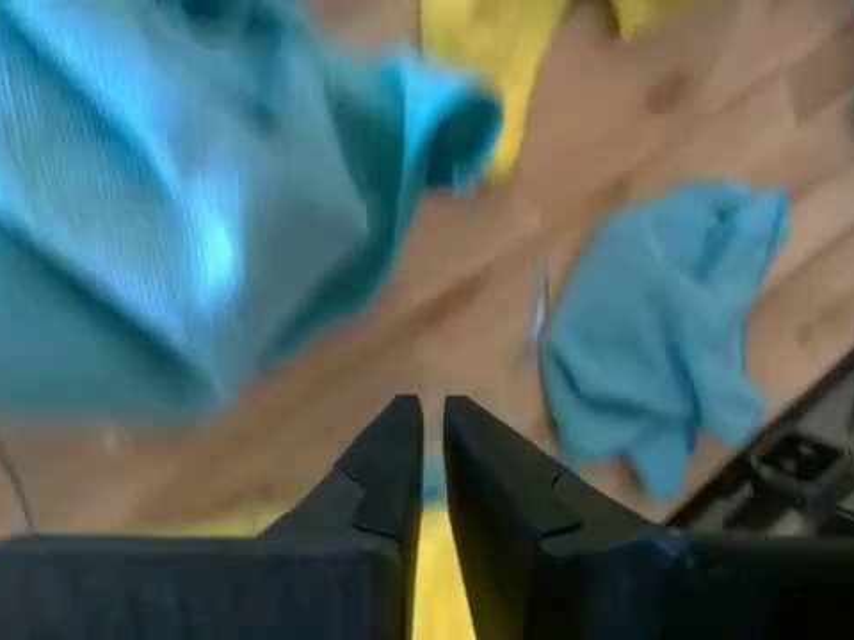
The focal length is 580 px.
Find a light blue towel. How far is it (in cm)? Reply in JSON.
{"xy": [648, 383], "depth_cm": 32.2}
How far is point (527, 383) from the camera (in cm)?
33.2
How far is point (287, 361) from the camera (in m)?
0.276
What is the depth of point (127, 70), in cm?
13.2
